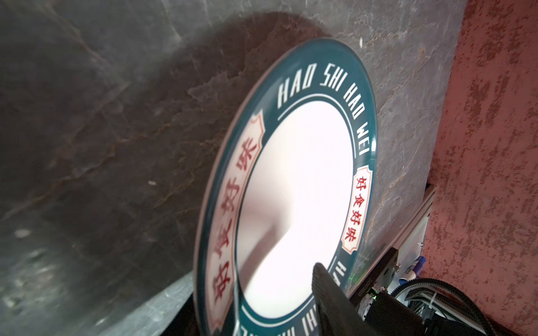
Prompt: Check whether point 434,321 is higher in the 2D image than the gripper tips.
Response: No

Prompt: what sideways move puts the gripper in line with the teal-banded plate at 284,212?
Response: Right 1.3 cm

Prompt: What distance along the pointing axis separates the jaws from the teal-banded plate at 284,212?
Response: 3.6 cm

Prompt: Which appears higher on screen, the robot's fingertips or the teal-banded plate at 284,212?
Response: The teal-banded plate at 284,212

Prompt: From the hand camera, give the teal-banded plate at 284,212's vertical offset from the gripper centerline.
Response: Up 0.7 cm

